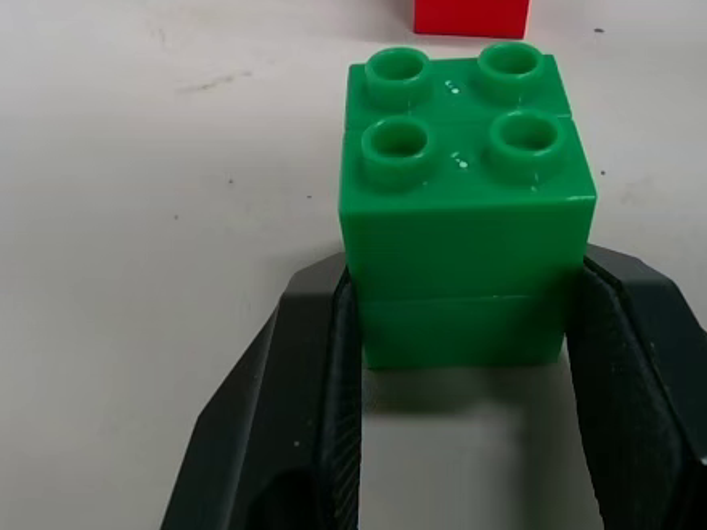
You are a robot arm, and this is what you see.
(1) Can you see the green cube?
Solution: yep
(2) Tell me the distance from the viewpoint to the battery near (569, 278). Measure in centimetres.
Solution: can't see any battery
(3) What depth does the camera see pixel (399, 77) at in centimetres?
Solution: 10.1 cm
